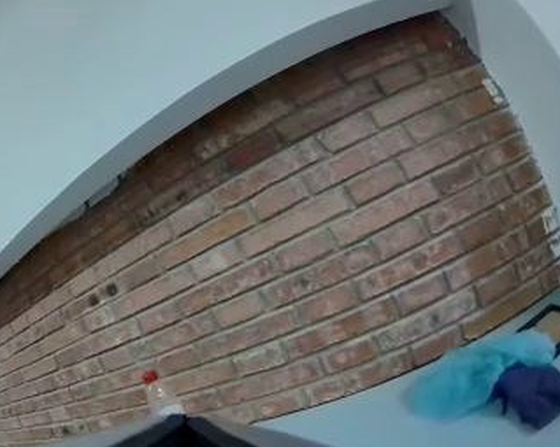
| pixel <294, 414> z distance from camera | 50.9 cm |
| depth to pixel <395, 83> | 58.7 cm |
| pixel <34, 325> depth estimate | 54.5 cm |
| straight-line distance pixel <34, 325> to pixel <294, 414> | 81.5 cm |
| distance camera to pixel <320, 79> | 59.1 cm |
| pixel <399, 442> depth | 34.5 cm |
